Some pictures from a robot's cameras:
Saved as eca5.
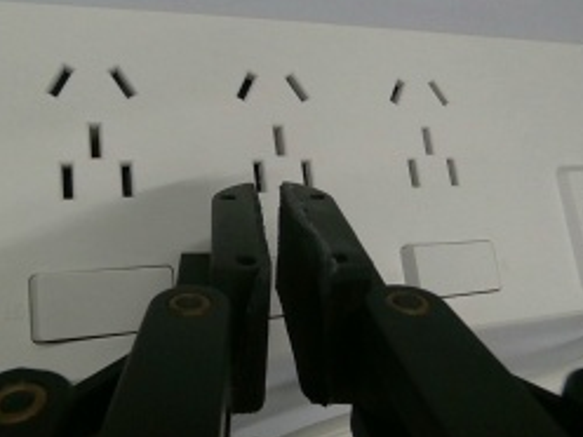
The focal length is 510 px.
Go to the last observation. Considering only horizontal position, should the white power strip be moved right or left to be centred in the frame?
right

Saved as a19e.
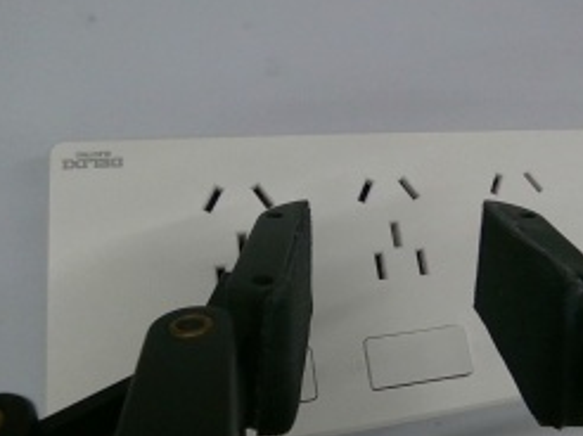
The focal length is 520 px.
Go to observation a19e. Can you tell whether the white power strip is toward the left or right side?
left

